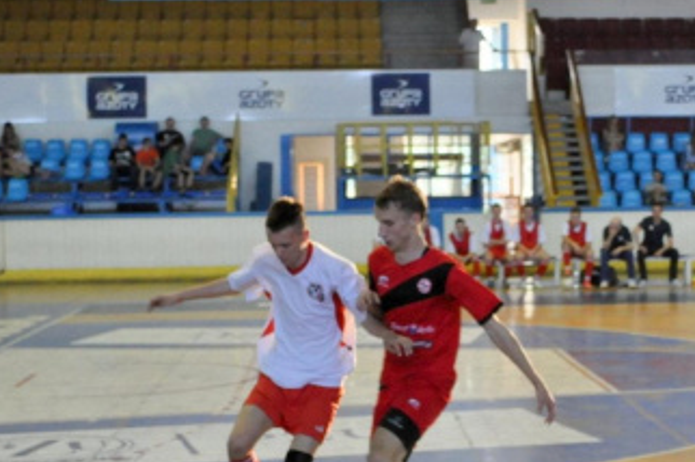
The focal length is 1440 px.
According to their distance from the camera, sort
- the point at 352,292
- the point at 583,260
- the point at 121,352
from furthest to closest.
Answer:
1. the point at 583,260
2. the point at 121,352
3. the point at 352,292

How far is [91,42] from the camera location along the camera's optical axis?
1440 inches

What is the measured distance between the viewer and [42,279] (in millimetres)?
31675

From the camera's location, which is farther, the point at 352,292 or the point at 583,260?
the point at 583,260

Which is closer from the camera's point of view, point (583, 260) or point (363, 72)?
point (583, 260)

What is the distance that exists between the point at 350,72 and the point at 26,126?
7.86 meters

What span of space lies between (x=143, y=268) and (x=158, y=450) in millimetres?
21625

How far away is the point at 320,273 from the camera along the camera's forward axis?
262 inches

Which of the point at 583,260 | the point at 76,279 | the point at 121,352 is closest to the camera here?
the point at 121,352

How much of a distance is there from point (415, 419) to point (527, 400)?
5.84 metres

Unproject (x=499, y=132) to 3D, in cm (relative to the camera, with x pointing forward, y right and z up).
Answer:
(3474, 367, 237)

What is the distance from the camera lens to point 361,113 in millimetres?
34672

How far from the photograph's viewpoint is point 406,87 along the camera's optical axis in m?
34.6

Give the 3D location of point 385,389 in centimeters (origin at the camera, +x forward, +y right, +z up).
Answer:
(655, 17, -72)

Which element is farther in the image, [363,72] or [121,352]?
[363,72]

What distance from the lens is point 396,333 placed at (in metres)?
6.45

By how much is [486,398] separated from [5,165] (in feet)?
76.4

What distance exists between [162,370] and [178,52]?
2216 centimetres

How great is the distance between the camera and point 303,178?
3612 centimetres

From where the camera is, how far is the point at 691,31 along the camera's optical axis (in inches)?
1437

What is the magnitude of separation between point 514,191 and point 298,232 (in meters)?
30.5

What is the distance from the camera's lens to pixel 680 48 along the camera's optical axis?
1397 inches

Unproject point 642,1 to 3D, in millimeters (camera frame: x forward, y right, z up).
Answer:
(37819, 7758, 6061)
